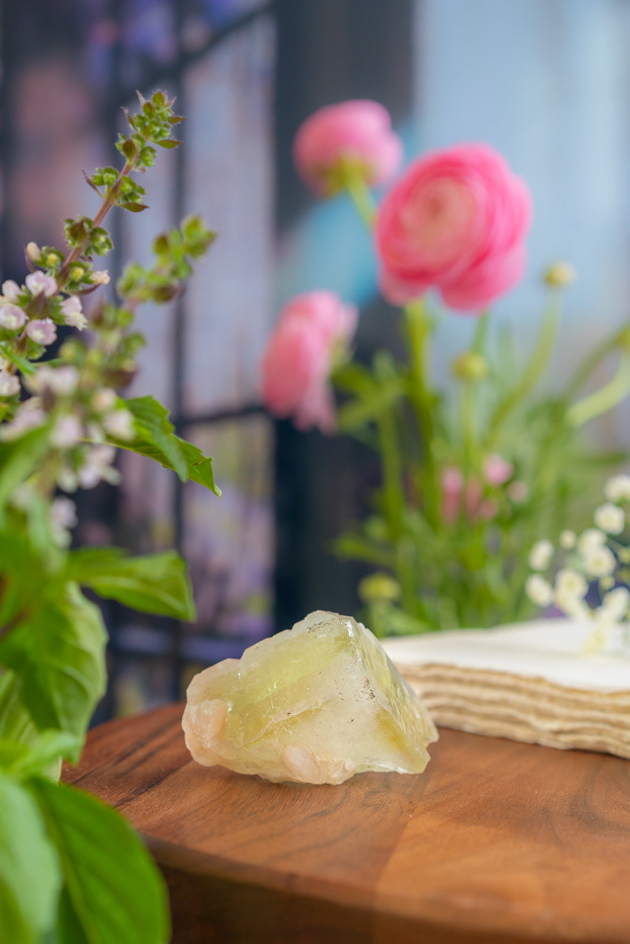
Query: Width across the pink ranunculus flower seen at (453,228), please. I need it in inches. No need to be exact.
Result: 2 inches
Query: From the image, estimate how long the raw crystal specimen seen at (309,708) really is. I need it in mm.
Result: 51 millimetres
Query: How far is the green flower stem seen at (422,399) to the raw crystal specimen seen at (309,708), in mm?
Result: 203 millimetres
